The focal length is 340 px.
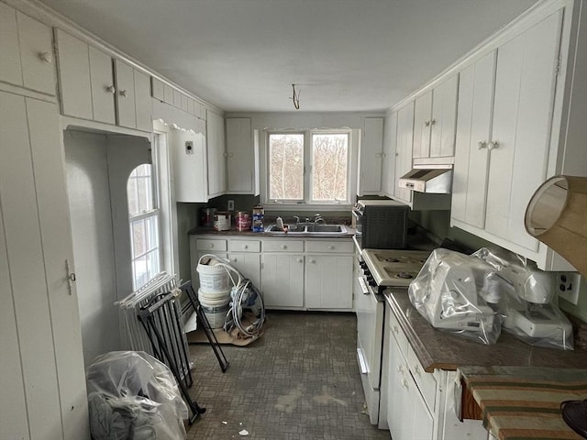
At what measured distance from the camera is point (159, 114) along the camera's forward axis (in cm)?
229

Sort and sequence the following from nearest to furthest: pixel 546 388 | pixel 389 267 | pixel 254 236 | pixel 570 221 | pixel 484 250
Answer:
pixel 570 221, pixel 546 388, pixel 484 250, pixel 389 267, pixel 254 236

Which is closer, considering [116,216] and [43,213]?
[43,213]

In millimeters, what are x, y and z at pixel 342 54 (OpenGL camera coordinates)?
(257, 868, -1784)

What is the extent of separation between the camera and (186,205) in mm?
3533

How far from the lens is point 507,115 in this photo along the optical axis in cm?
140

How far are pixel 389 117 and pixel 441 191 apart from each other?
5.67ft

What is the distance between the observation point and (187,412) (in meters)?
2.09

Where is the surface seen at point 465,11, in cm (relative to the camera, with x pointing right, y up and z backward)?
(66, 80, -130)

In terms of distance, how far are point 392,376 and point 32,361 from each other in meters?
1.73

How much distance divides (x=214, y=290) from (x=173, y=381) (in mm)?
1232

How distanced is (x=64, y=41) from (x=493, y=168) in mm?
1913

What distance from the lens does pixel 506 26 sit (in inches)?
55.2

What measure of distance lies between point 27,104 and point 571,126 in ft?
6.19

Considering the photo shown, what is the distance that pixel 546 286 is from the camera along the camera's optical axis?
1.32 metres

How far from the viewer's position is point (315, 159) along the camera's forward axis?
4.13m

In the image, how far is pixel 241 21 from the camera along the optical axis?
1.38 meters

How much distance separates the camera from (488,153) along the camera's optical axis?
156 centimetres

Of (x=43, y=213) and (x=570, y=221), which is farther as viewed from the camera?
(x=43, y=213)

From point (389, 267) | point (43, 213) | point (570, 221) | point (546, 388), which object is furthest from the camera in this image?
point (389, 267)

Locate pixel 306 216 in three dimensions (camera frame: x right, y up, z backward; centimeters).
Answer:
(16, 4, -417)

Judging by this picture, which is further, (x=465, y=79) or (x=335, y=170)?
(x=335, y=170)

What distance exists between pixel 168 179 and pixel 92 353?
4.98 feet
